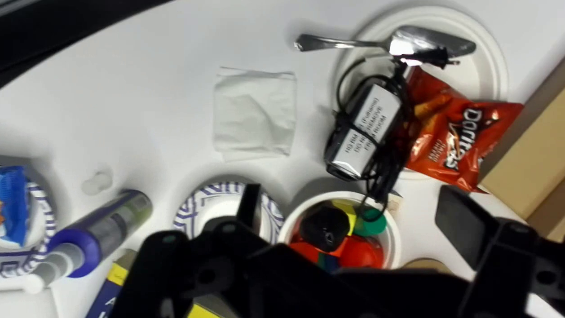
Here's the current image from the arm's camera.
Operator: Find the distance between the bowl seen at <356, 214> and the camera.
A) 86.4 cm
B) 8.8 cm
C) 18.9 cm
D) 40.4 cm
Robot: D)
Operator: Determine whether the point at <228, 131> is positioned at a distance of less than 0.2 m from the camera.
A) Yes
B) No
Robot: B)
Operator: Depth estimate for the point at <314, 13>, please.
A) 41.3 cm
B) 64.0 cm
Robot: A)
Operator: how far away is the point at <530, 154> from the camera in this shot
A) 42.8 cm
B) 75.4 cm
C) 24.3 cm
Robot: A)
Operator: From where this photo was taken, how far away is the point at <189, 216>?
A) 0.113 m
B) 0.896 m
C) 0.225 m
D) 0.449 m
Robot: D)
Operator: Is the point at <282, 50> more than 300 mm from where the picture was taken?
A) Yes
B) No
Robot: A)
